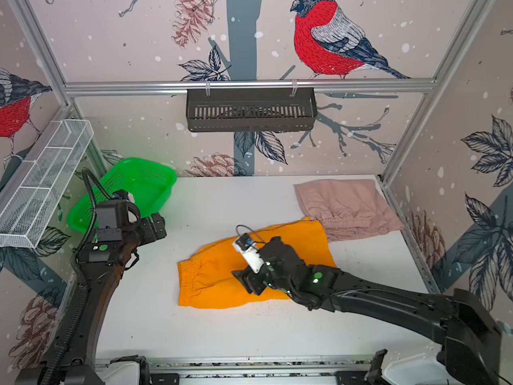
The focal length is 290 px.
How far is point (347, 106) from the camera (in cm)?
102.7
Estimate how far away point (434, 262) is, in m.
0.982
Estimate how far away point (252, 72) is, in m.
0.941
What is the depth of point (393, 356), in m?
0.630
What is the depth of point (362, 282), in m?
0.538
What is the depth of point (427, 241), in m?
1.014
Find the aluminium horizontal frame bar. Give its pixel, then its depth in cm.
(417, 86), 93.9 cm
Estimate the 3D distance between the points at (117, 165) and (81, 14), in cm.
52.8
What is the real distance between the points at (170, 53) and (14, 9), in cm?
40.2
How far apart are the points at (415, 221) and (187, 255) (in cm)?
84.2
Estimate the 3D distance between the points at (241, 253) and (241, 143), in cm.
57.6
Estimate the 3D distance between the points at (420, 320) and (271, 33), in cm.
81.1
